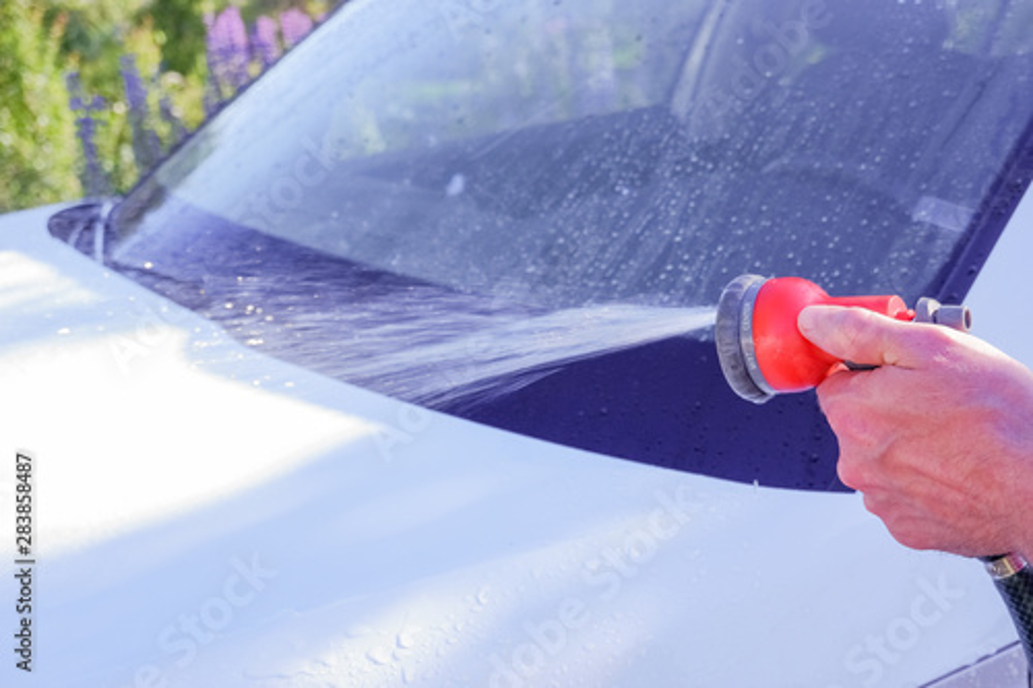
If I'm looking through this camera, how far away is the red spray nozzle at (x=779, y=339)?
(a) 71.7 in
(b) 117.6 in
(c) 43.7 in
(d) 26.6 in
c
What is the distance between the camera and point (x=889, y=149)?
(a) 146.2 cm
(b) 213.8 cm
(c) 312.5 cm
a
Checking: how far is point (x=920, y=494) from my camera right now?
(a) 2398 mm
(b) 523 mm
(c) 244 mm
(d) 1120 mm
d
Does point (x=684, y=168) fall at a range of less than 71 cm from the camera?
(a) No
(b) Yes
a
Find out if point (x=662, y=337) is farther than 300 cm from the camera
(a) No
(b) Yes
a
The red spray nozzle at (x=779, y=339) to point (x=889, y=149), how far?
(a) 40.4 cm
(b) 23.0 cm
a
